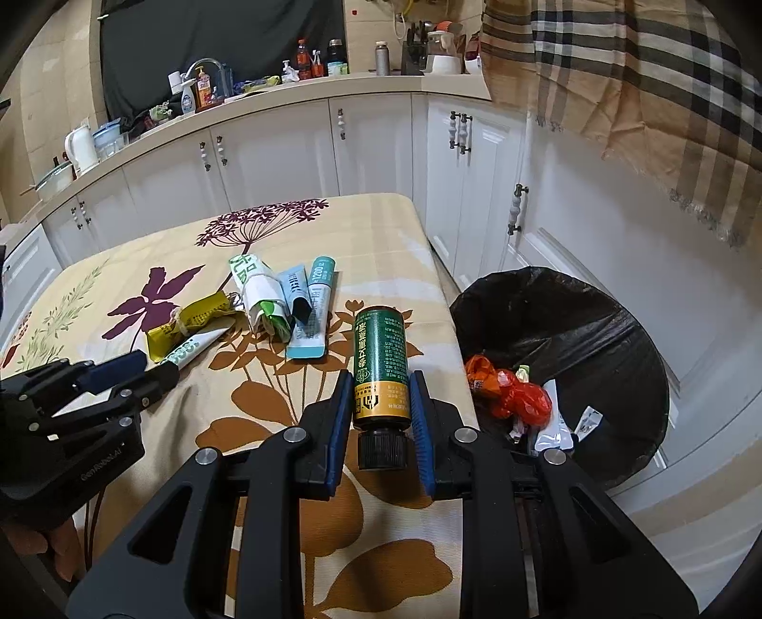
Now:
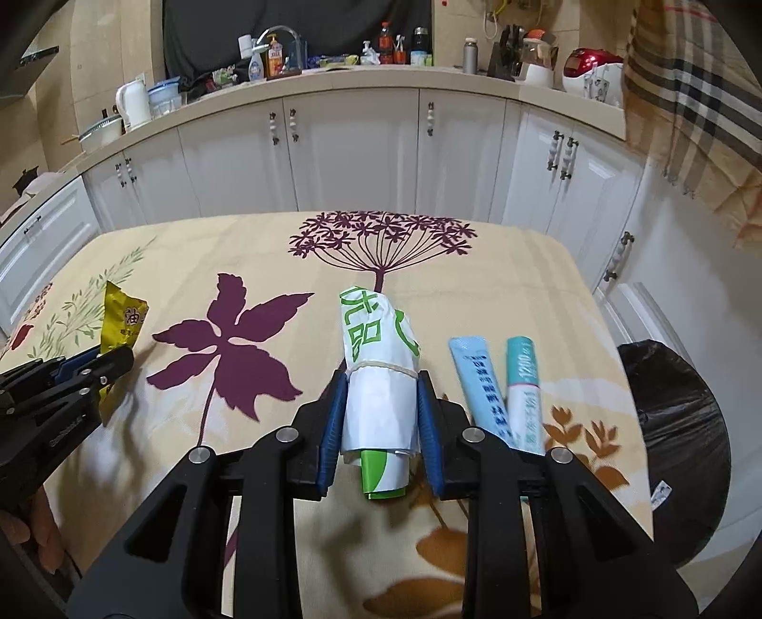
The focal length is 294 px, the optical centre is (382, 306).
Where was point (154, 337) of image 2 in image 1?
[108, 314]
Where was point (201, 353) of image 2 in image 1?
[135, 314]
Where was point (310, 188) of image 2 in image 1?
[244, 205]
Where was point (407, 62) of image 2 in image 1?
[325, 74]
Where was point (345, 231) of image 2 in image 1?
[234, 223]
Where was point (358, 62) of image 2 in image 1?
[279, 82]
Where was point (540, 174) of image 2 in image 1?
[446, 154]
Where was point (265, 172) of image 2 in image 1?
[203, 197]
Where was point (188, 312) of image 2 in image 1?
[130, 294]
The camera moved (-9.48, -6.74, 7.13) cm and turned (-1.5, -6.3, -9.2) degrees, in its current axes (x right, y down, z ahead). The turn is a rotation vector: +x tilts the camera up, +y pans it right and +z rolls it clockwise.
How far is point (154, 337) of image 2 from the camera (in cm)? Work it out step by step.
Same point in image 1: (108, 314)
Lens distortion: too large to triangulate
Depth by eye: about 17.7 cm
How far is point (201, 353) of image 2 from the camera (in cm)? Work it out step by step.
Same point in image 1: (135, 314)
Lens distortion: too large to triangulate
Depth by eye: about 16.8 cm
